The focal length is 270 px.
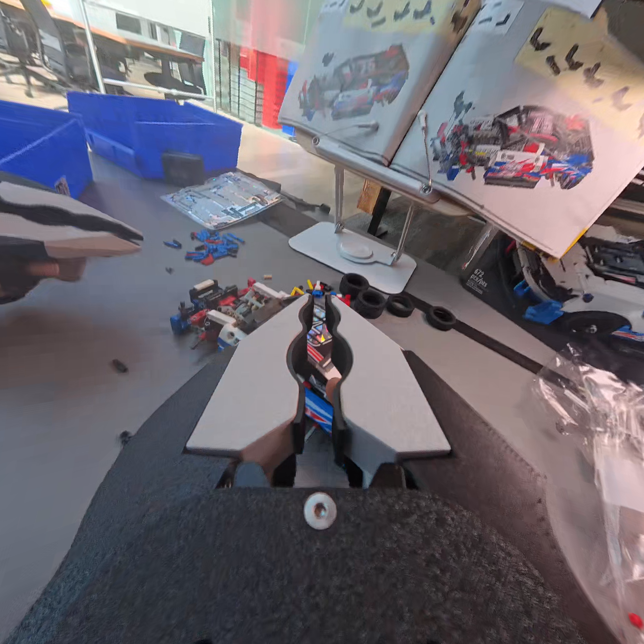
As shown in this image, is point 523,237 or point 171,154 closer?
point 523,237

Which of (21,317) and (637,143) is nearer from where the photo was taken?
(21,317)

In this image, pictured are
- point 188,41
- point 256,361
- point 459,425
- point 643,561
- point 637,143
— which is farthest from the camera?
point 188,41

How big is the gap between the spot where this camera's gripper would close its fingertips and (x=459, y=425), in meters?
0.099

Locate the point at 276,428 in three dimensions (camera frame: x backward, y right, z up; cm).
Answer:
(-6.8, -1.2, -2.7)

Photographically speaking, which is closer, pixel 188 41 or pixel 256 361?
pixel 256 361

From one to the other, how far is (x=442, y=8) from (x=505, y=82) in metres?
0.118

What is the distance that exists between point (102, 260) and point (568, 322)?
0.669m

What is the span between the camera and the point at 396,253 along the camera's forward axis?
1.609 ft

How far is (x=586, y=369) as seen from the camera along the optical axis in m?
0.296

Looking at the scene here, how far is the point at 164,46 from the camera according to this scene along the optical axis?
8.442ft

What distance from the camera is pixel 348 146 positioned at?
0.395m

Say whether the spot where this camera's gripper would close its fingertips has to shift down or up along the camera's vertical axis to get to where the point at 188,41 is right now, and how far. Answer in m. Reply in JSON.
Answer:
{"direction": "up", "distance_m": 2.955}

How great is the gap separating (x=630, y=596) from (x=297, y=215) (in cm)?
65.7

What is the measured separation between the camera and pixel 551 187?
0.318 meters

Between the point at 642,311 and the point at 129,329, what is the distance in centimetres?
61.7

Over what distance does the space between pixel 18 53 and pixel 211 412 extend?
4.984 meters

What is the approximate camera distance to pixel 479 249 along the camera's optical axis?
493 mm

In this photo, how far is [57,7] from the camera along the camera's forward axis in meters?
2.685

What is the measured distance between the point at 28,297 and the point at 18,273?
9.9 centimetres

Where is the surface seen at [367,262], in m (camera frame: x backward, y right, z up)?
(-0.497, 0.084, 0.110)

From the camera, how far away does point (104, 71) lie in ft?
8.247

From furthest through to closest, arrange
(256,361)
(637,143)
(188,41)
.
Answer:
(188,41) → (637,143) → (256,361)

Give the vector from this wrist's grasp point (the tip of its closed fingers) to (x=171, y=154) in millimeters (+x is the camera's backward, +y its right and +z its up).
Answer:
(-381, -296, 317)

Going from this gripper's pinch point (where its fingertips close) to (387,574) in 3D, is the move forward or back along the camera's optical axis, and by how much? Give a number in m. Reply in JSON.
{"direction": "back", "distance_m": 0.110}

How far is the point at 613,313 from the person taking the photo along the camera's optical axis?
0.364m

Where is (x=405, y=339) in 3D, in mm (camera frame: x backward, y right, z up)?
(-374, 115, -24)
